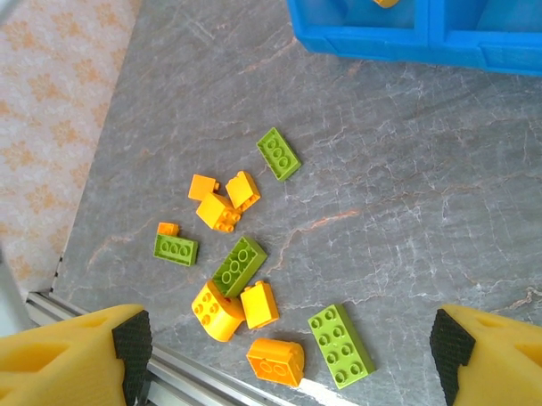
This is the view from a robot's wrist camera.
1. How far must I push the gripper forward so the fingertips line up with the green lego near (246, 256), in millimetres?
That'd be 243 mm.
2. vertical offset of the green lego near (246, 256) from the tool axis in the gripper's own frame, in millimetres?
In the gripper's frame, the vertical correction needed to align with the green lego near (246, 256) is 161 mm down.
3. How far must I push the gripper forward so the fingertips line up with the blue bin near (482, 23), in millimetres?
That'd be 292 mm.
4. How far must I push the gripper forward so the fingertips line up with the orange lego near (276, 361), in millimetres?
That'd be 144 mm.
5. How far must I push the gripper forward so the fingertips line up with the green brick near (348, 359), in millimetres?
That'd be 134 mm.
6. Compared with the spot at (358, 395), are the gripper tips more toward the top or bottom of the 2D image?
The gripper tips are nearer the top of the 2D image than the spot at (358, 395).
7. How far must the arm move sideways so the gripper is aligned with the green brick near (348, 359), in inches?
2.0 in to the right or so.
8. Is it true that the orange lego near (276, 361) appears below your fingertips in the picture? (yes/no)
Yes.
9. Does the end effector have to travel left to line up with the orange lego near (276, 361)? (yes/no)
yes
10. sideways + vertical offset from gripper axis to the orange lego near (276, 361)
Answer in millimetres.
You'd move 11 mm to the left and 203 mm down.
